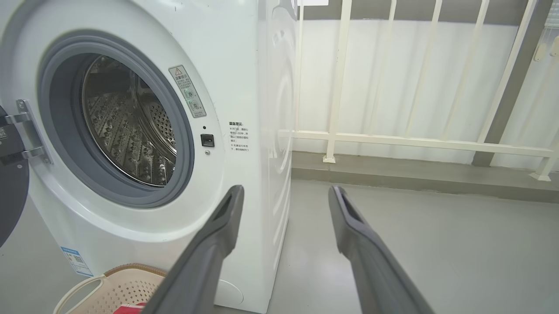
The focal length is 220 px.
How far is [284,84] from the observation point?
468mm

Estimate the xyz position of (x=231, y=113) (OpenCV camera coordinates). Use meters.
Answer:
(-0.067, -0.065, 0.315)

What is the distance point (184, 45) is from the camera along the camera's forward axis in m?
0.287

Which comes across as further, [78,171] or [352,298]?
[352,298]

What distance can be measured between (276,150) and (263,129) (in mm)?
122

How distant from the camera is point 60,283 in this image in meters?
0.590

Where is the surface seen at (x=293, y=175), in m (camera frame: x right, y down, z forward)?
(0.090, 0.102, 1.150)

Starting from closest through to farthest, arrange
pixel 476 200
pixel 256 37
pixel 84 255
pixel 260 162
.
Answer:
pixel 256 37
pixel 260 162
pixel 84 255
pixel 476 200

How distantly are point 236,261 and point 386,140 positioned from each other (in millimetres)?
982

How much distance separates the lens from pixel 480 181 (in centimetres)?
103.7

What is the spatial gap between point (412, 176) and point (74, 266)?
54.57 inches

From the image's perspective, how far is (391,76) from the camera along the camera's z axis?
1.052 metres

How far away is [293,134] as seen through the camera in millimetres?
1164

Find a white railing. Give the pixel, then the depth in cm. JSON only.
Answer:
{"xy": [422, 142], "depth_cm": 109.2}

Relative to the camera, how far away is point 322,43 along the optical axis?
3.394 ft

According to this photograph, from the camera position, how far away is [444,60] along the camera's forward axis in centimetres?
99.4

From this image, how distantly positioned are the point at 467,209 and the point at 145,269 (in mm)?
1238

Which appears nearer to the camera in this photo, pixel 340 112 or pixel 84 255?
pixel 84 255
